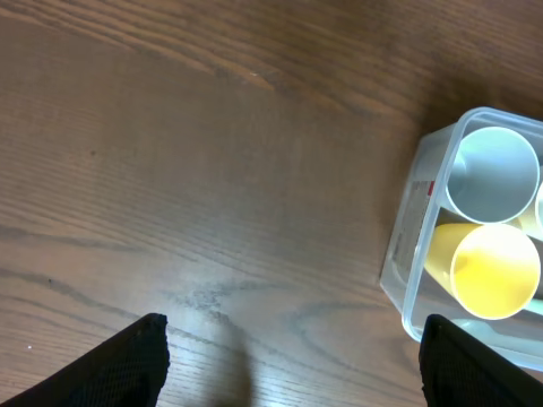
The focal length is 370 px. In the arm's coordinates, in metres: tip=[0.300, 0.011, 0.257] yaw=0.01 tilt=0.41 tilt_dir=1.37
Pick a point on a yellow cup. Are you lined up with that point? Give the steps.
Yellow cup: pixel (483, 259)
Spot straight below the gripper: (263, 222)
Gap right in the picture ≈ 0.192 m
Gap up in the picture ≈ -0.027 m
Picture right, in the arm's axes = (cos(yaw), sin(yaw)) = (cos(0.01), sin(0.01)) = (1.000, 0.010)
Picture up, in the arm's axes = (-sin(yaw), cos(yaw)) = (-0.010, 1.000)
Move = gap right × picture right + gap up × picture up = 0.192 × (1.000, 0.010) + (-0.027) × (-0.010, 1.000) = (0.192, -0.025) m
Goal = tip + move = (0.300, 0.011) + (0.192, -0.025) = (0.492, -0.014) m
Distance to move = √(0.192² + (-0.025)²) = 0.194 m
Lined up (within 0.02 m)? 0.194 ≥ 0.02, so no
